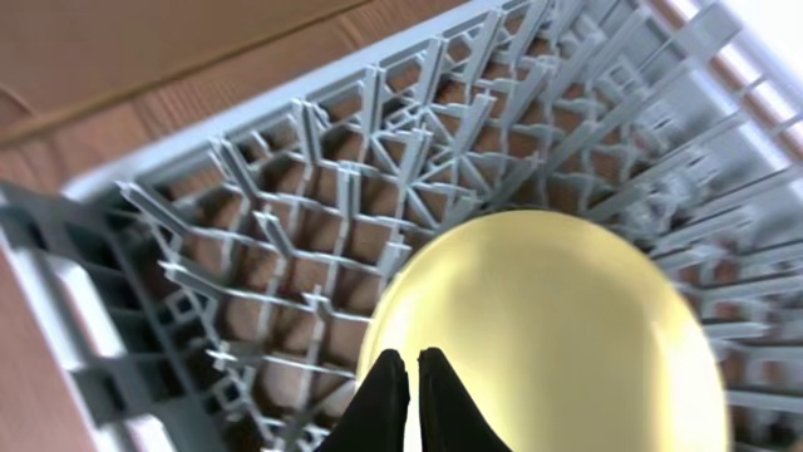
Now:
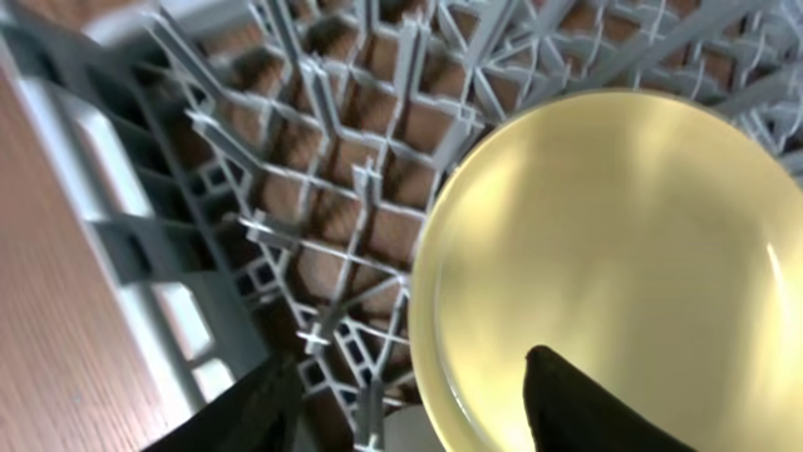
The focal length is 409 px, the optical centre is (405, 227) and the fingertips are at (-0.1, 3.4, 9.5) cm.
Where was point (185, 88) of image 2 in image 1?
[153, 229]
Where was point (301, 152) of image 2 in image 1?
[261, 273]
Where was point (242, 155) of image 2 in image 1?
[207, 286]
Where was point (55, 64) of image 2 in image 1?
[41, 232]
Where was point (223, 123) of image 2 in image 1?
[190, 267]
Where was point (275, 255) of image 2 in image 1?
[240, 373]
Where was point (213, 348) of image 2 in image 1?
out of view
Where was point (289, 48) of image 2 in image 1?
[245, 187]
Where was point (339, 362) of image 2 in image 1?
out of view
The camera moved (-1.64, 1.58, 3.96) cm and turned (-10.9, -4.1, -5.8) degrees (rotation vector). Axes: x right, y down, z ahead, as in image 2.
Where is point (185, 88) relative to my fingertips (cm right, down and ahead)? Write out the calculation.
In image 1: (153, 229)
Lens distortion: small
With the camera's turn undone = (153, 229) rotated by (10.9, 4.1, 5.8) degrees = (192, 128)
Disparity in y = 128 - 88 = 40 px
Pixels from centre = 128 - 227 = -99 px
Depth = (focal length × move down - pixels from centre × move ahead) / disparity = (409 × 1.58 - (-99) × 3.96) / 40 = (646.22 - (-392.04)) / 40 = 1038.26 / 40 = 26.0 cm
Right of the camera ≈ -14.2 cm
Down from the camera ≈ -8.9 cm
From the fingertips = (right, down, depth) - fingertips = (-14.2, -8.9, 26.0) - (-0.1, 3.4, 9.5) = (-14.1, -12.3, 16.5) cm
Between the fingers? no
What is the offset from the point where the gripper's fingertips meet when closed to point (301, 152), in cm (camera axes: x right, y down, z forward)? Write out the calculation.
In image 1: (261, 273)
Lens distortion: small
With the camera's turn undone = (261, 273) rotated by (10.9, 4.1, 5.8) degrees = (293, 182)
Disparity in y = 182 - 152 = 30 px
Pixels from centre = 182 - 227 = -45 px
Depth = (focal length × move down - pixels from centre × move ahead) / disparity = (409 × 1.58 - (-45) × 3.96) / 30 = (646.22 - (-178.2)) / 30 = 824.42 / 30 = 27.5 cm
Right of the camera = (x - centre x) × depth / focal length = (301 - 405) × 27.5 / 409 = -7.0 cm
Down from the camera = (y - centre y) × depth / focal length = (152 - 227) × 27.5 / 409 = -5.0 cm
From the fingertips = (right, down, depth) - fingertips = (-7.0, -5.0, 27.5) - (-0.1, 3.4, 9.5) = (-6.9, -8.4, 18.0) cm
Between the fingers? no
